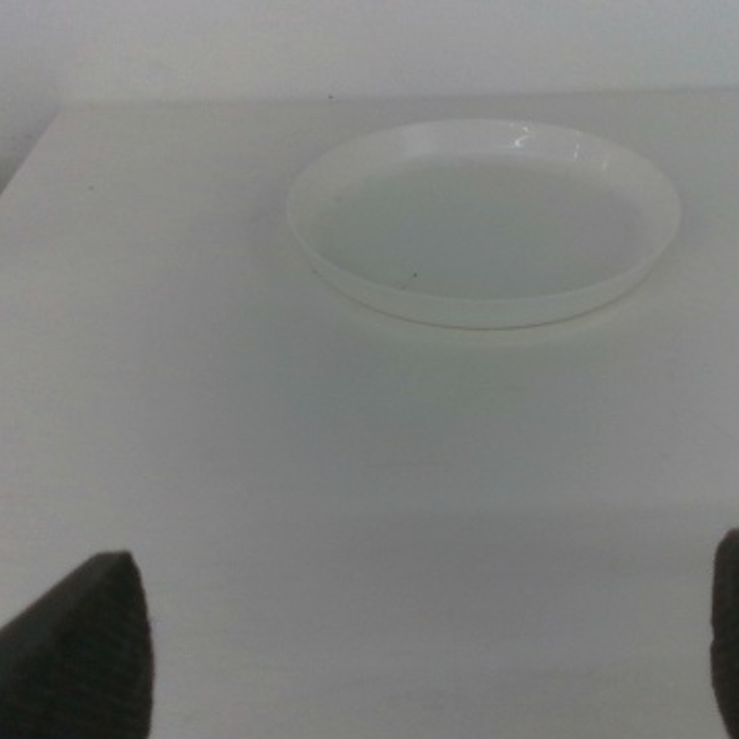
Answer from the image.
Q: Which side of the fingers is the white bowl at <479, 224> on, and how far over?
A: It's 3.2 centimetres to the right.
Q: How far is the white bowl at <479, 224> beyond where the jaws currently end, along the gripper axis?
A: About 35.4 centimetres along the axis.
